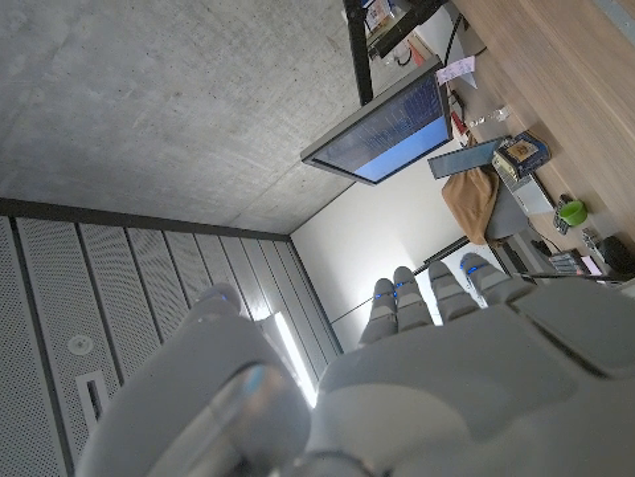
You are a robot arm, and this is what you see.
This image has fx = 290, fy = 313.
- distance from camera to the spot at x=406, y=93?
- 66.2 cm
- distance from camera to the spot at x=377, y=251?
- 245.2 cm
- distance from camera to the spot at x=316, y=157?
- 78.8 cm
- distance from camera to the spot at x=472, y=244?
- 190.2 cm
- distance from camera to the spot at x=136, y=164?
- 144.1 cm
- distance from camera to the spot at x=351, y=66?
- 152.7 cm
